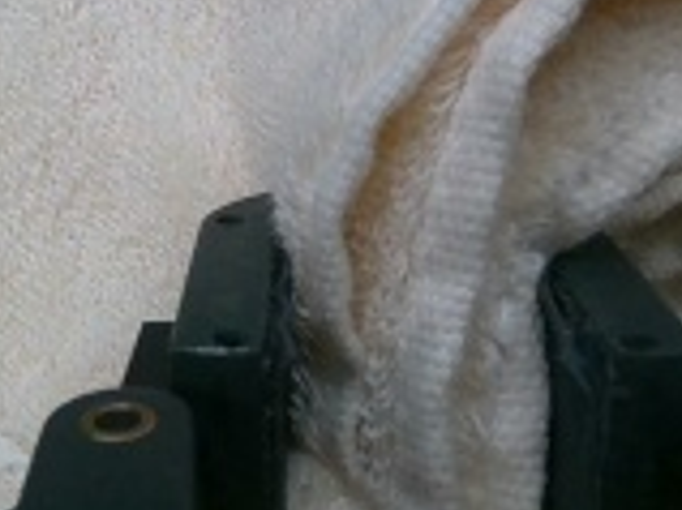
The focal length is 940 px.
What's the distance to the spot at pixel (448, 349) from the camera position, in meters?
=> Roughly 0.072 m.
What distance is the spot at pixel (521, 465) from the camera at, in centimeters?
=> The camera is 7.7 cm from the spot at pixel (521, 465).
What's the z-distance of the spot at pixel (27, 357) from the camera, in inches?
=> I'd estimate 3.5 in.
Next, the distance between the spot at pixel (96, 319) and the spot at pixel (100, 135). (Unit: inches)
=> Somewhere around 0.7 in.
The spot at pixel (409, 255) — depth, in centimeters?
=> Around 7.4 cm.
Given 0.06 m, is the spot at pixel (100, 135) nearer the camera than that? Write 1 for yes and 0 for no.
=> 0
